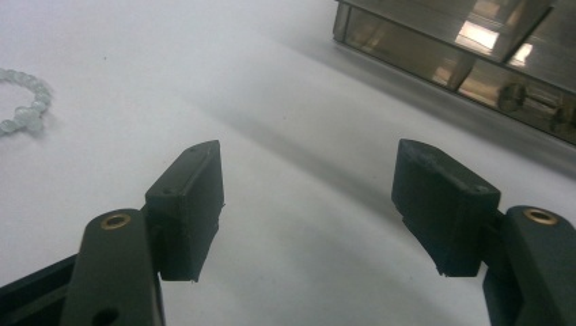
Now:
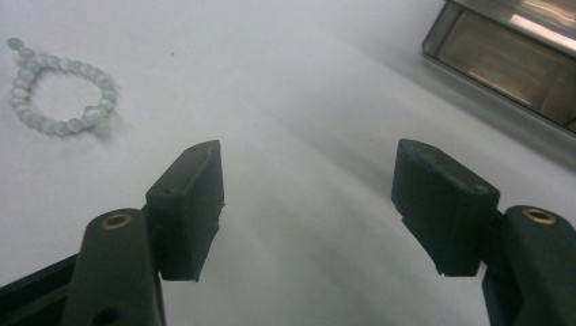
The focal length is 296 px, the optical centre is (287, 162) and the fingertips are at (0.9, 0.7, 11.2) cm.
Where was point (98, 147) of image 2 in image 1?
[32, 144]
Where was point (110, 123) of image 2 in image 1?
[44, 122]
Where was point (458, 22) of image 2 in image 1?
[352, 13]
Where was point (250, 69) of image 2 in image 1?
[178, 67]
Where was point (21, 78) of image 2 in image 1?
out of view
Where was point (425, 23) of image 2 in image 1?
[331, 14]
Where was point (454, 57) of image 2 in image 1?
[360, 41]
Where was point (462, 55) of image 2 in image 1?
[364, 38]
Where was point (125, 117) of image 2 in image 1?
[59, 116]
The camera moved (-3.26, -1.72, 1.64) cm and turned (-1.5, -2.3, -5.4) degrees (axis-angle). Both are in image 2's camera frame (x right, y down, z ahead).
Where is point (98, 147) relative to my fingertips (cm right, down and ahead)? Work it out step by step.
In image 1: (32, 144)
Lens distortion: small
With the camera's turn undone = (32, 144) rotated by (1.5, 2.3, 5.4) degrees = (54, 114)
Disparity in x = 54 - 98 = -44 px
Pixels from centre = 54 - 287 = -233 px
Depth = (focal length * move right - pixels from centre * move ahead) / disparity = (296 * (-3.26) - (-233) * 1.64) / (-44) = (-964.96 - (-382.12)) / (-44) = -582.84 / (-44) = 13.2 cm
Right of the camera = (x - centre x) * depth / focal length = (98 - 287) * 13.2 / 296 = -8.4 cm
Down from the camera = (y - centre y) * depth / focal length = (147 - 162) * 13.2 / 296 = -0.7 cm
From the fingertips = (right, down, depth) - fingertips = (-8.4, -0.7, 13.2) - (0.9, 0.7, 11.2) = (-9.3, -1.4, 2.0) cm
Between the fingers? no
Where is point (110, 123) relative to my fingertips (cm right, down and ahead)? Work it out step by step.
In image 1: (44, 122)
Lens distortion: small
With the camera's turn undone = (44, 122) rotated by (1.5, 2.3, 5.4) degrees = (67, 94)
Disparity in x = 67 - 110 = -43 px
Pixels from centre = 67 - 287 = -220 px
Depth = (focal length * move right - pixels from centre * move ahead) / disparity = (296 * (-3.26) - (-220) * 1.64) / (-43) = (-964.96 - (-360.8)) / (-43) = -604.16 / (-43) = 14.1 cm
Right of the camera = (x - centre x) * depth / focal length = (110 - 287) * 14.1 / 296 = -8.4 cm
Down from the camera = (y - centre y) * depth / focal length = (123 - 162) * 14.1 / 296 = -1.9 cm
From the fingertips = (right, down, depth) - fingertips = (-8.4, -1.9, 14.1) - (0.9, 0.7, 11.2) = (-9.3, -2.6, 2.9) cm
Between the fingers? no
